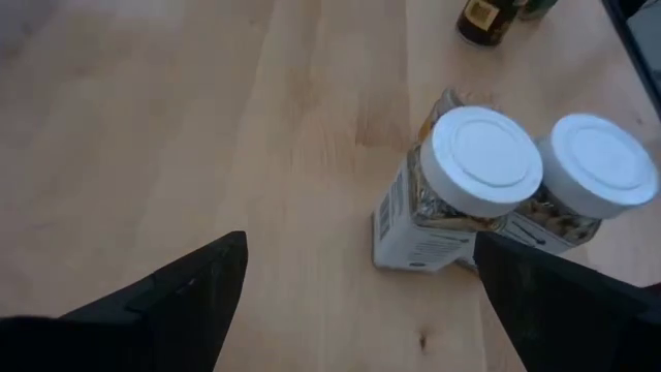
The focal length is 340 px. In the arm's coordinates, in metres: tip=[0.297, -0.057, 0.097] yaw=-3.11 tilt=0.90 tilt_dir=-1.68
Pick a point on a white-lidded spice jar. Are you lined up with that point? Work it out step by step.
White-lidded spice jar: at (469, 174)
Going straight down, the gripper lands at: (323, 310)
Error right in the image ~ 0.041 m
Error up in the image ~ 0.030 m
Image right, in the arm's axes = (cos(yaw), sin(yaw)) = (cos(-3.11), sin(-3.11)) = (-1.000, -0.032)
Image up, in the arm's axes = (-sin(yaw), cos(yaw)) = (0.032, -1.000)
Move = error right * image right + error up * image up = 0.041 * (-1.000, -0.032) + 0.030 * (0.032, -1.000) = (-0.040, -0.031) m
New position = tip + move = (0.297, -0.057) + (-0.040, -0.031) = (0.257, -0.088) m
Length of the move = sqrt((-0.040)**2 + (-0.031)**2) = 0.051 m
Lined up (within 0.02 m)? 0.051 >= 0.02, so no
